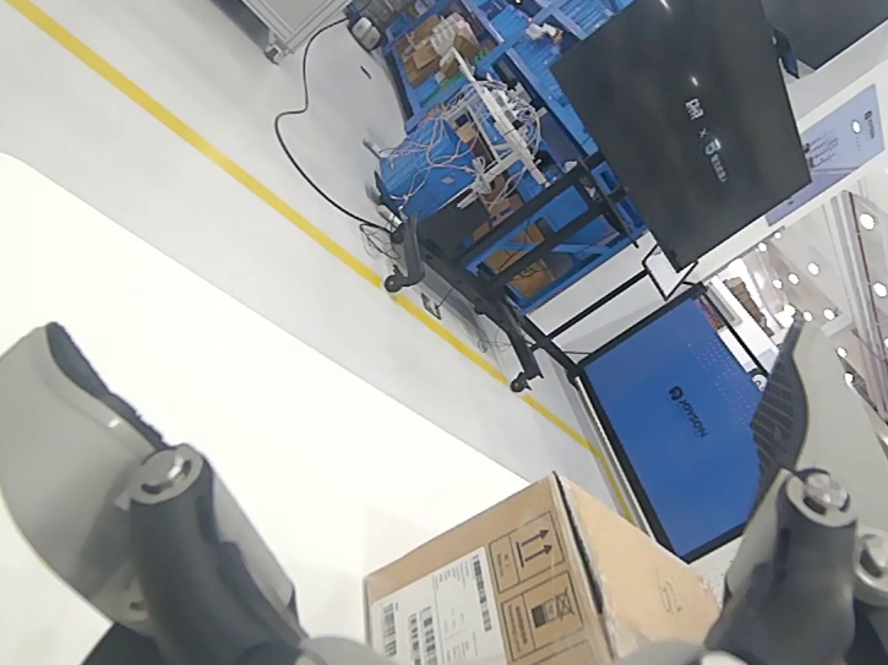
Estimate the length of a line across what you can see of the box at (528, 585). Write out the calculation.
True size ≈ 21.4 cm
Opposite edges: (368, 631), (660, 548)
Size in pixels = √((660 − 368)² + (631 − 548)²) = 304 px
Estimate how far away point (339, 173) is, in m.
2.725
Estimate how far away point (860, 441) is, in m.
0.096
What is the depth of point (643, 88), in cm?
229.2
